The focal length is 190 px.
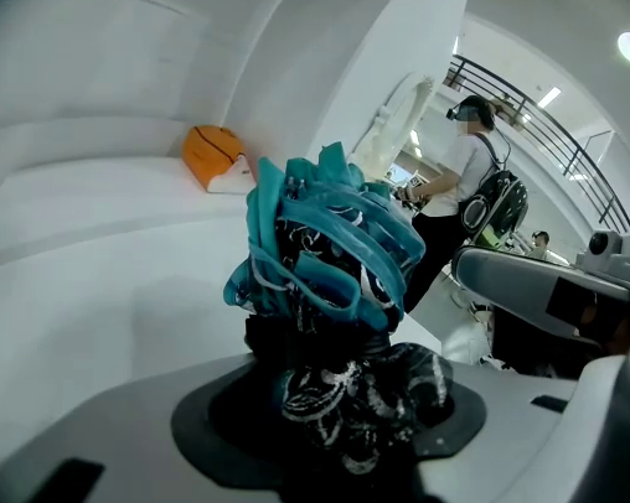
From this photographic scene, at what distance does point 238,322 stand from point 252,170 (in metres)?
0.302

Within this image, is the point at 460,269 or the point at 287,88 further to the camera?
the point at 287,88

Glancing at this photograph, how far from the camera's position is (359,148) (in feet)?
3.053

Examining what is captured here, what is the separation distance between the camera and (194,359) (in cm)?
11.2

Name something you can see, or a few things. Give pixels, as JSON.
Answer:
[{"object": "folded umbrella", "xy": [324, 259]}]

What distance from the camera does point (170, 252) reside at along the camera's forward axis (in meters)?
0.171

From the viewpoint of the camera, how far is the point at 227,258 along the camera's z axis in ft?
0.671

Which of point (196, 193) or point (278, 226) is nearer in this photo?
point (278, 226)

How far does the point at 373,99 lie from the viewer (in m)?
0.716

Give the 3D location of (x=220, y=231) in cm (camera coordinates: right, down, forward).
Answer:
(-12.2, -2.7, 23.1)

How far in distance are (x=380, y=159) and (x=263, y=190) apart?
1.278 meters

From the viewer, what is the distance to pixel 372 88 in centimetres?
64.9

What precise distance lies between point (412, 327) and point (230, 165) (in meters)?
0.368

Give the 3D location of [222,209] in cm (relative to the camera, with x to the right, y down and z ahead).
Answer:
(-13.5, -6.1, 26.0)

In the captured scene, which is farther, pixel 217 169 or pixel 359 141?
pixel 359 141

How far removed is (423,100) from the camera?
3.241 feet

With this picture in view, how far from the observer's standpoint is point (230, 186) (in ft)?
0.920

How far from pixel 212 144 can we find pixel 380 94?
0.855 meters
